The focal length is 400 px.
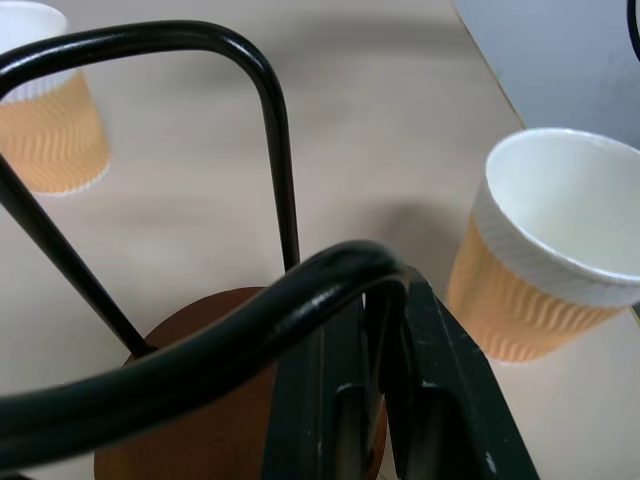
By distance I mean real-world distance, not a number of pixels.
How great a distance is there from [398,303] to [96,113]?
24.0cm

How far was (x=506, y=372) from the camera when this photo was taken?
182mm

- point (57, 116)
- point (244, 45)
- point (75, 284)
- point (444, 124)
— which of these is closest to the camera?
point (244, 45)

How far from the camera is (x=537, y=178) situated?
0.165 meters

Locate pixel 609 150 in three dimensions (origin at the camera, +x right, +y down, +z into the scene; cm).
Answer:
(11.5, -3.6, 15.5)

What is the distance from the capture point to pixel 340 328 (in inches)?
2.67

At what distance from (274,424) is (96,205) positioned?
0.728ft

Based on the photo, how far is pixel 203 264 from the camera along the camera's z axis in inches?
8.21

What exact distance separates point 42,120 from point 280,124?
18.4 centimetres

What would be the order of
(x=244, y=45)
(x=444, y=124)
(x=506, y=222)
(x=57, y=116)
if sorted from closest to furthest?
(x=244, y=45)
(x=506, y=222)
(x=57, y=116)
(x=444, y=124)

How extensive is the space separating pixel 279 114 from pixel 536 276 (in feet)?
0.332

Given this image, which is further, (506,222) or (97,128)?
(97,128)

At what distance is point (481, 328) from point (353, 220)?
3.74 inches

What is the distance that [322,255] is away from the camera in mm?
61

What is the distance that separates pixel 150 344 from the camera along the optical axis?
0.169 metres

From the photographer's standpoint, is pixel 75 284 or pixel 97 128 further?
pixel 97 128

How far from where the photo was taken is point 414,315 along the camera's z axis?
0.071 m

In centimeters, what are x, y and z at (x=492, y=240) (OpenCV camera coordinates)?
(6.2, 0.0, 14.1)

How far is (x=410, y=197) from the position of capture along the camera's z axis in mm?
248

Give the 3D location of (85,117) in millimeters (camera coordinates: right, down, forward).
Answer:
(-135, -72, 224)

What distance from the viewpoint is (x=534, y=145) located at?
155 mm

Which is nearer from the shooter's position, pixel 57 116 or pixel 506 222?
pixel 506 222

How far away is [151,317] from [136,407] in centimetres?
13.5
